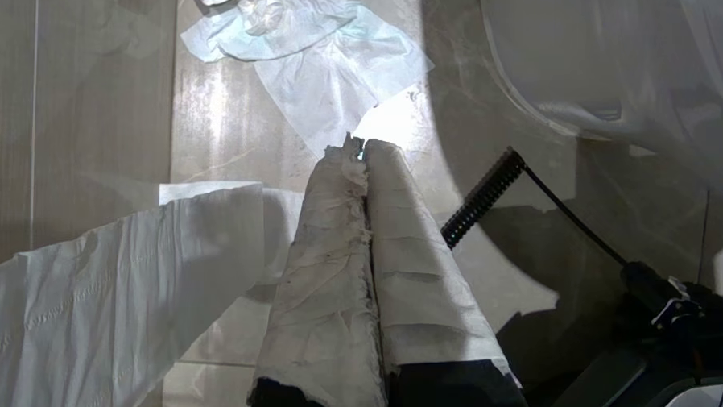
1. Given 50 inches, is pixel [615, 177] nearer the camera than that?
yes
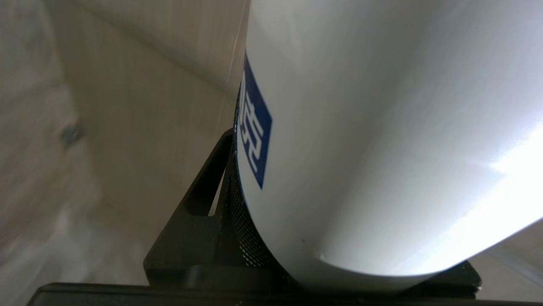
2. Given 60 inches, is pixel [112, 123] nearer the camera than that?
yes
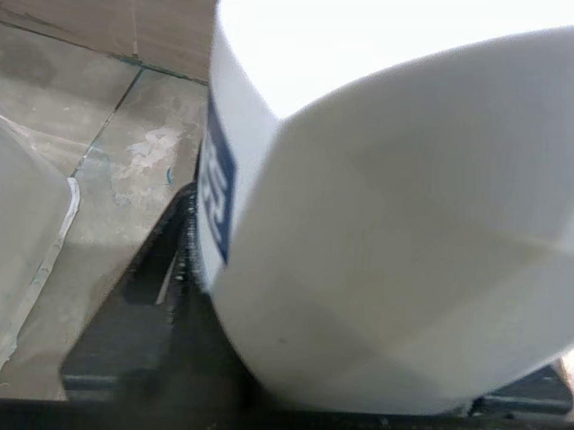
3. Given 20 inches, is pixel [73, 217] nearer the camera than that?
yes
